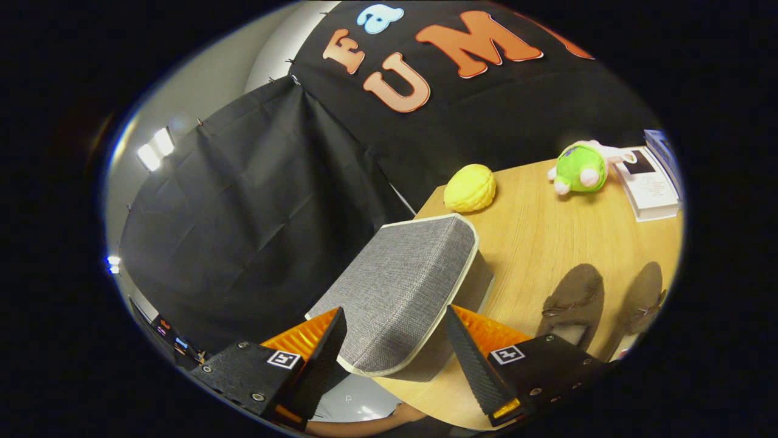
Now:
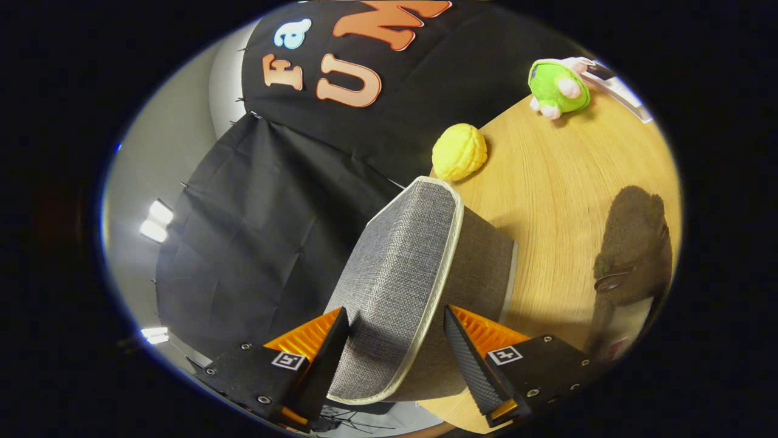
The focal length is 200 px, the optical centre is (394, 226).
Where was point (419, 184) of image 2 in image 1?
[455, 219]
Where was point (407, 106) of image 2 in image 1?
[441, 128]
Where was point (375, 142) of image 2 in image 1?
[395, 146]
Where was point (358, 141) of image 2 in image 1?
[379, 139]
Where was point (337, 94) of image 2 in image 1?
[382, 91]
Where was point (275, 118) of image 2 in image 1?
[312, 90]
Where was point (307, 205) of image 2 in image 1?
[308, 182]
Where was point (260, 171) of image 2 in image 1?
[276, 135]
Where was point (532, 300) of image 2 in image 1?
[496, 316]
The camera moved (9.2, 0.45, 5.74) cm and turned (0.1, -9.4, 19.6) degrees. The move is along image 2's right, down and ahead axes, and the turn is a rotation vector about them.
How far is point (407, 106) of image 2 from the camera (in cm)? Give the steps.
Match in image 1: (441, 128)
Lens distortion: too large to triangulate
Depth by eye ≈ 65.4 cm
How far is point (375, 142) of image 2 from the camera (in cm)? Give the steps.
Match in image 1: (395, 146)
Lens distortion: too large to triangulate
Depth by eye ≈ 92.7 cm
